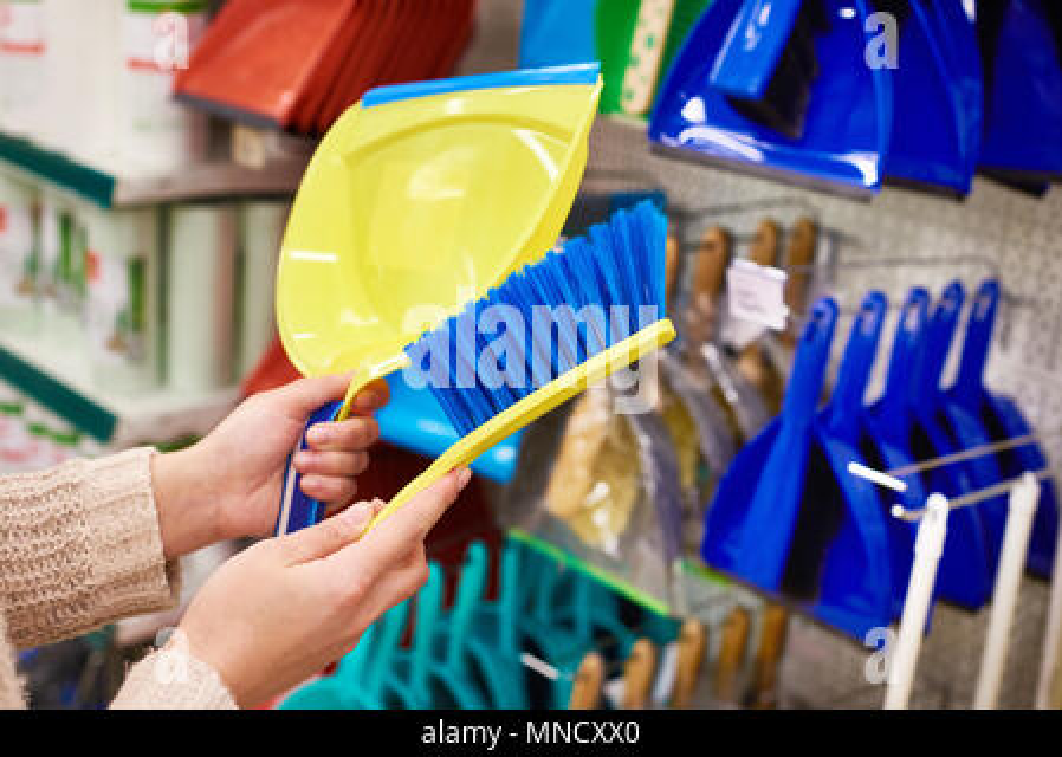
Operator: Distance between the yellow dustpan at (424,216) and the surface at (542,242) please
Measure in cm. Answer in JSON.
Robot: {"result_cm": 9.5}
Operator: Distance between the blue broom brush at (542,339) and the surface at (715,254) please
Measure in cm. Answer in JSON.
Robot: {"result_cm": 50.8}
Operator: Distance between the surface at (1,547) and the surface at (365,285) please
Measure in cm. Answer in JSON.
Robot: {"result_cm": 26.3}
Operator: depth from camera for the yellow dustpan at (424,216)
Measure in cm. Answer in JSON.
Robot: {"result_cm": 100.9}
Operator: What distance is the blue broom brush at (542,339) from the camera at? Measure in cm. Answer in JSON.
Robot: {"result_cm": 92.3}
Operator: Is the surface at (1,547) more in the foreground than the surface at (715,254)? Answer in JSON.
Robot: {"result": true}
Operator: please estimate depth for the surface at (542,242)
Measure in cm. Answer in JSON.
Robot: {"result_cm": 94.7}
